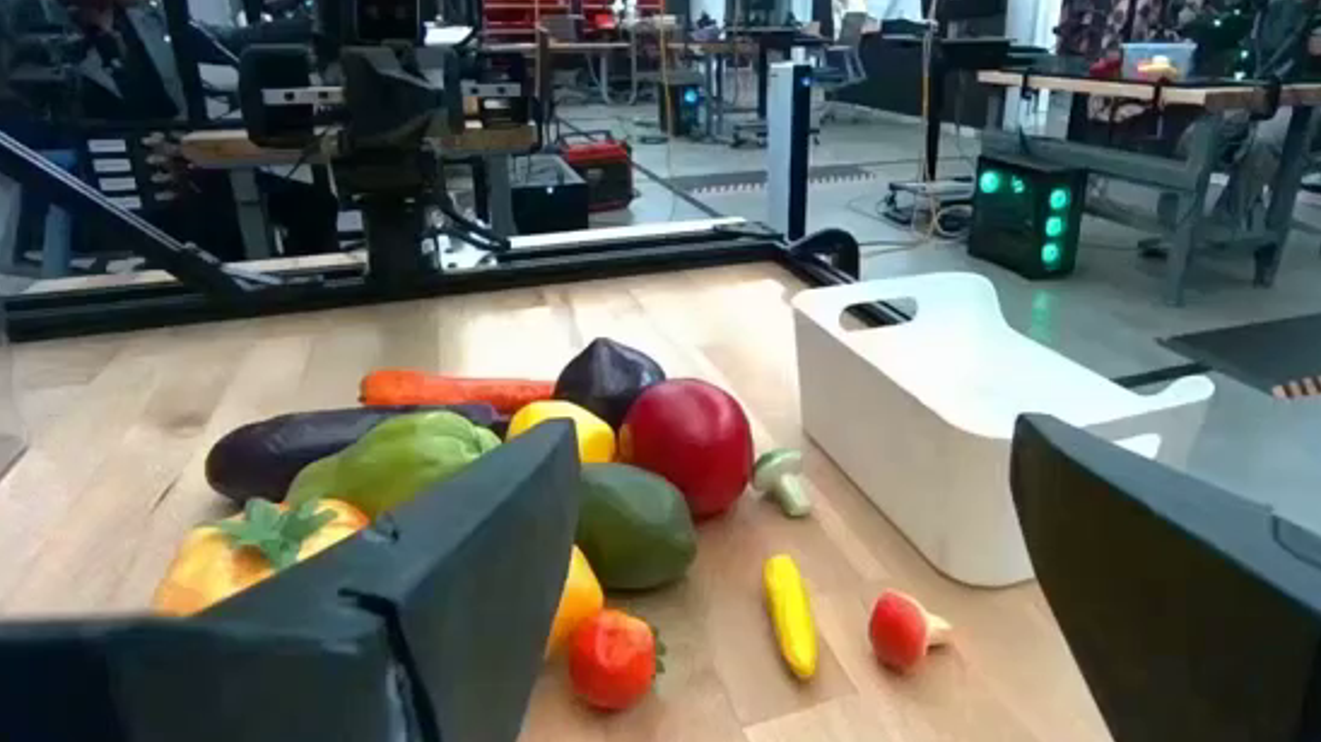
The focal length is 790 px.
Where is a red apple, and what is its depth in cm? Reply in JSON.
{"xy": [683, 439], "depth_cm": 37.7}
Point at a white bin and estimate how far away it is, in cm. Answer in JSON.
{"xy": [919, 389], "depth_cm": 34.9}
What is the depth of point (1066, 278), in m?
3.54
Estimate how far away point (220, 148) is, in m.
1.86
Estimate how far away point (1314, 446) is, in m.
2.19
